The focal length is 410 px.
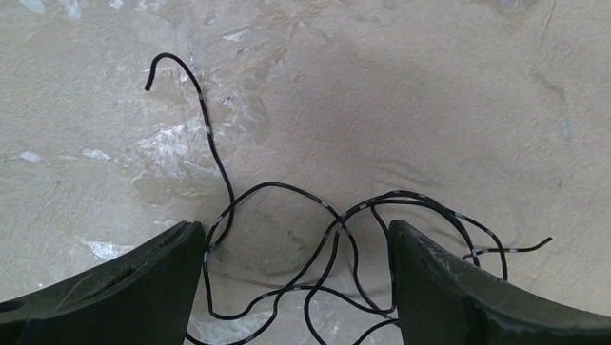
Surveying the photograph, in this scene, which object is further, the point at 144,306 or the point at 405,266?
the point at 405,266

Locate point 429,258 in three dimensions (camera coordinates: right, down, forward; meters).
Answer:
(0.031, 0.022, 0.103)

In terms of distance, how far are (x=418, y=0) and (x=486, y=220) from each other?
0.092 metres

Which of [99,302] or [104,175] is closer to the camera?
[99,302]

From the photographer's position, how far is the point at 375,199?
161 mm

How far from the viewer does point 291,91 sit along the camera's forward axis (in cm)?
15.2

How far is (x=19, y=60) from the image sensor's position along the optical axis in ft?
0.467

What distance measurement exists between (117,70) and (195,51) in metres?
0.028

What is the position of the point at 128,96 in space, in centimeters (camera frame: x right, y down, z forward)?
(-6.4, -2.7, 14.7)

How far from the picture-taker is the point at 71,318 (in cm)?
6.9

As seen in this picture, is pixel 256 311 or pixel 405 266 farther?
pixel 256 311

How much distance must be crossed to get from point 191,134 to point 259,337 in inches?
3.34

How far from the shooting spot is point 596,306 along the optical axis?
0.584 feet

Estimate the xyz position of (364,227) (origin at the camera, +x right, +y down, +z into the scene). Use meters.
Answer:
(0.024, 0.022, 0.163)

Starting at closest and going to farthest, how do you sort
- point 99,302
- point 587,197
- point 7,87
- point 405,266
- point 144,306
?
point 99,302, point 144,306, point 405,266, point 7,87, point 587,197

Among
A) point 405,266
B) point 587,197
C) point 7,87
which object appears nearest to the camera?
point 405,266

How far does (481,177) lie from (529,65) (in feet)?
0.160

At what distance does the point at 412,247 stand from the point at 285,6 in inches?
3.77

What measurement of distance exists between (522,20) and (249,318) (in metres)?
0.159

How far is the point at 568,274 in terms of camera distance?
0.174 meters

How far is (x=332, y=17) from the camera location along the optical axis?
150mm

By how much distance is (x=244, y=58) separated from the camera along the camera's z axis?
0.149m

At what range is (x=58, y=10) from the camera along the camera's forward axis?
0.463 feet
